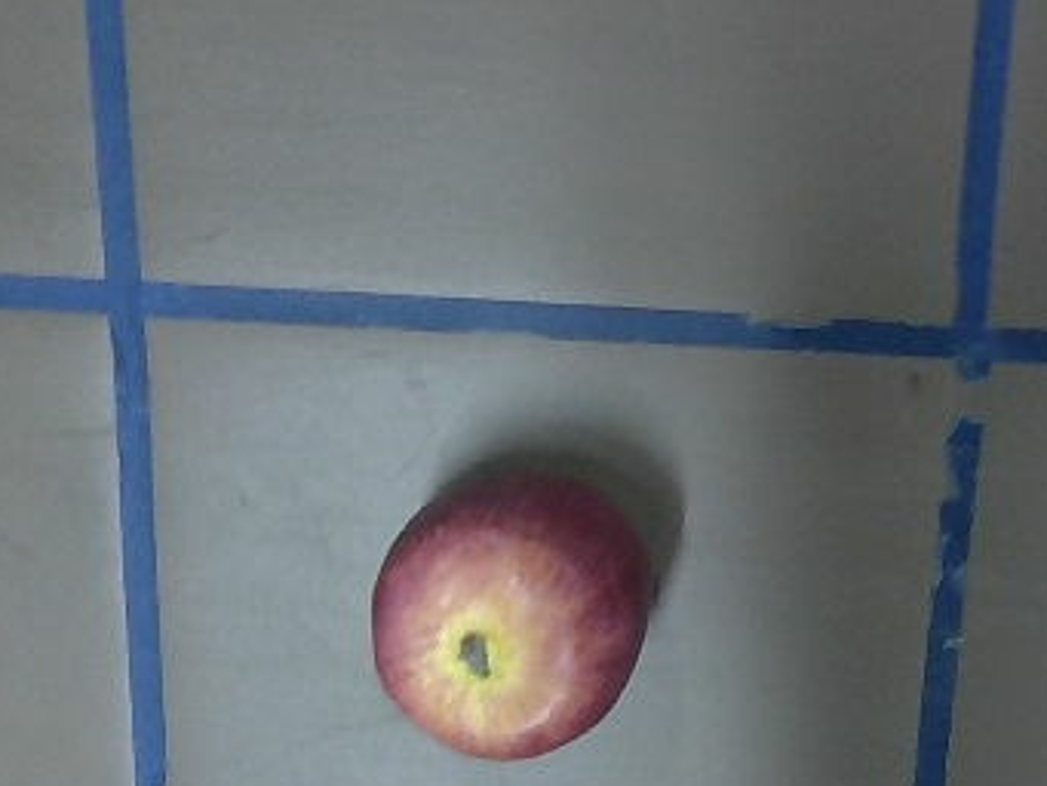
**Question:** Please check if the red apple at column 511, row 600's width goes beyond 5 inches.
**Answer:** no

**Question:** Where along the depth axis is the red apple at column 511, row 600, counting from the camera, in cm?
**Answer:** 36.2 centimetres

